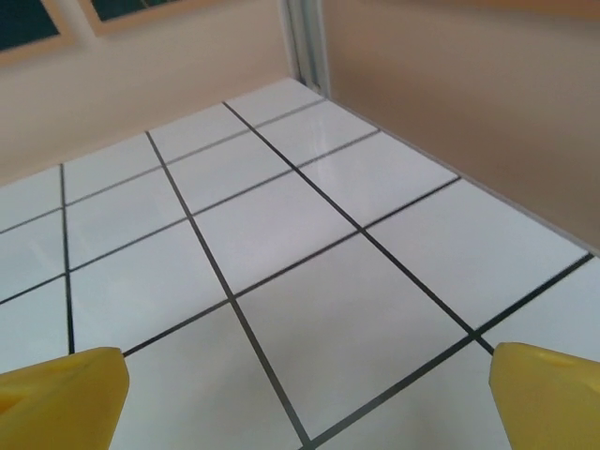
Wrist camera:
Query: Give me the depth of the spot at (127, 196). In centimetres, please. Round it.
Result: 34 cm
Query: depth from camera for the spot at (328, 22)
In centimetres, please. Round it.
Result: 46 cm
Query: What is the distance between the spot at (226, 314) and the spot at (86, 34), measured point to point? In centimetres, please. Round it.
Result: 36 cm
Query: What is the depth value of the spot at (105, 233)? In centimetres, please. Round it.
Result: 31 cm
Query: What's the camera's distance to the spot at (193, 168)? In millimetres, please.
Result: 362 mm
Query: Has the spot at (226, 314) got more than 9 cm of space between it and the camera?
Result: yep
